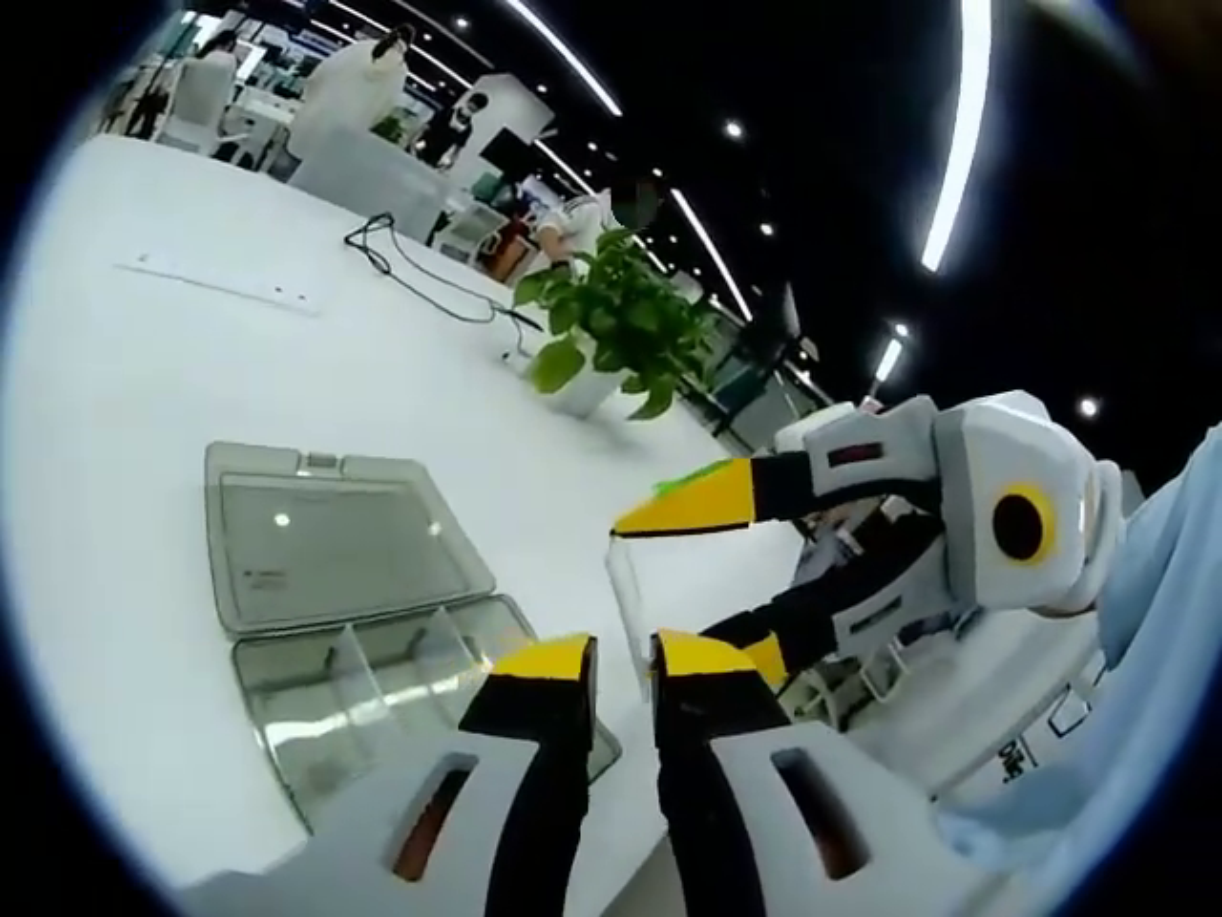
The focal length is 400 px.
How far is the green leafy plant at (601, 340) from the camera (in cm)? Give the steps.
Real size ~ 26.3 cm
Edges: (531, 379), (680, 297)
Apparent size = sqrt((680 - 531)**2 + (379 - 297)**2) = 170 px
Distance from the camera = focal length * real size / apparent size = 400 * 26.3 / 170 = 61.9 cm
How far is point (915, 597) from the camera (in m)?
0.12
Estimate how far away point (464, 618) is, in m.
0.20
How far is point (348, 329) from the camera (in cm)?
36.4
